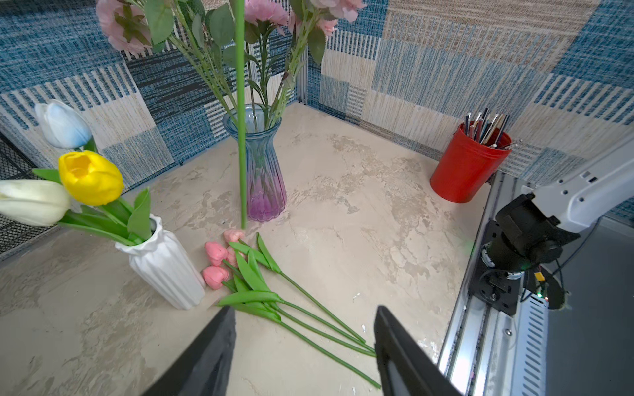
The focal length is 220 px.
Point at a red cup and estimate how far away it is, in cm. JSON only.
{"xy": [470, 161], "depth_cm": 48.8}
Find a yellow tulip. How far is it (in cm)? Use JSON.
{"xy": [91, 178], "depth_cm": 14.9}
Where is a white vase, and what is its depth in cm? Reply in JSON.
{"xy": [159, 260], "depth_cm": 28.2}
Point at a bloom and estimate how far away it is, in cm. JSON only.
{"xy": [67, 132], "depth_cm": 20.0}
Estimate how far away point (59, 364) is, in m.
0.330
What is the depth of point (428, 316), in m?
0.384
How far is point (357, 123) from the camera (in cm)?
86.7
